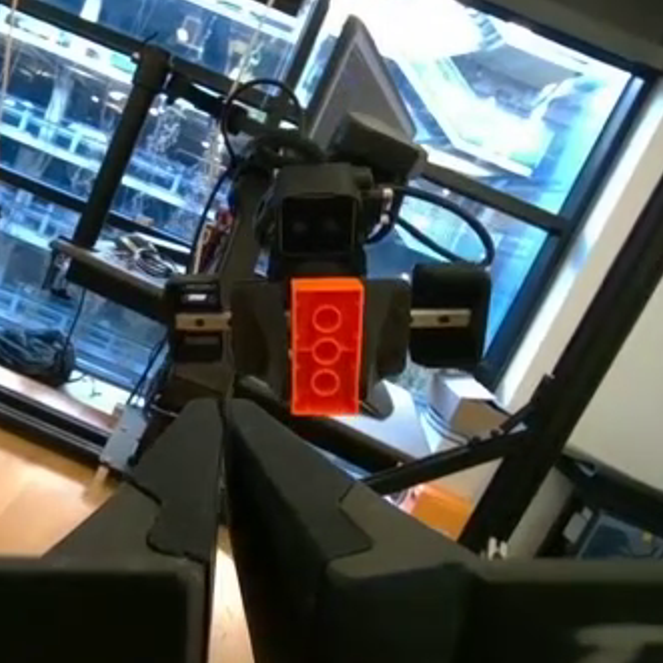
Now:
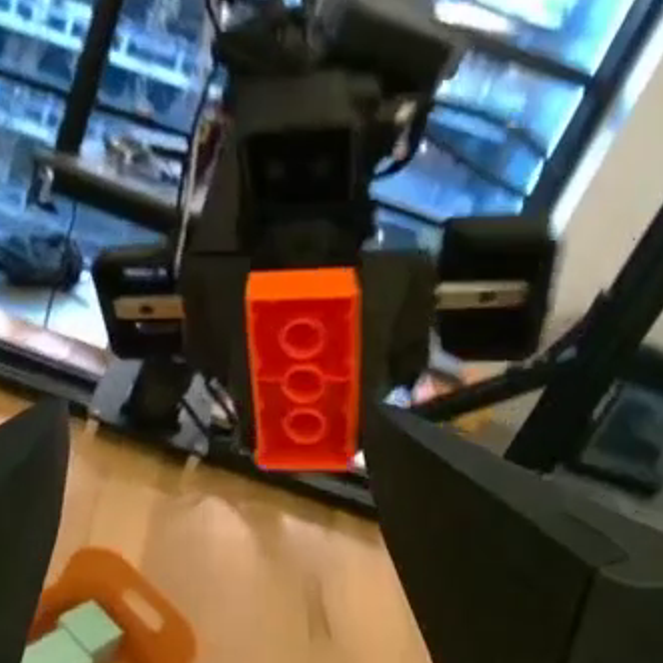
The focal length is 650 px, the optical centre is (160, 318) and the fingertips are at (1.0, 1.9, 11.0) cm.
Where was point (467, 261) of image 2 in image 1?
[431, 287]
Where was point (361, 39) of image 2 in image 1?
[357, 144]
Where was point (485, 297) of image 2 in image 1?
[442, 319]
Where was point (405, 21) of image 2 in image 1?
[391, 135]
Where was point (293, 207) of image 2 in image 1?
[309, 253]
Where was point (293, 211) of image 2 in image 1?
[309, 255]
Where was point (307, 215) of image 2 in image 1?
[319, 258]
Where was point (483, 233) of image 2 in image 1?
[442, 272]
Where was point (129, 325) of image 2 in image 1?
[182, 337]
